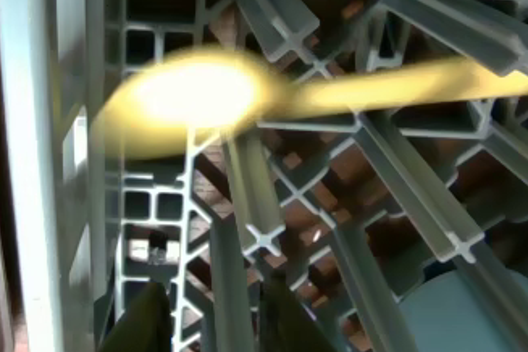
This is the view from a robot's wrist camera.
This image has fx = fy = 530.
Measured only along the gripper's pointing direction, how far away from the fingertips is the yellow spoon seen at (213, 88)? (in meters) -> 0.086 meters along the approach axis.
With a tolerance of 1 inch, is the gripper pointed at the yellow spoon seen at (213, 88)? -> yes
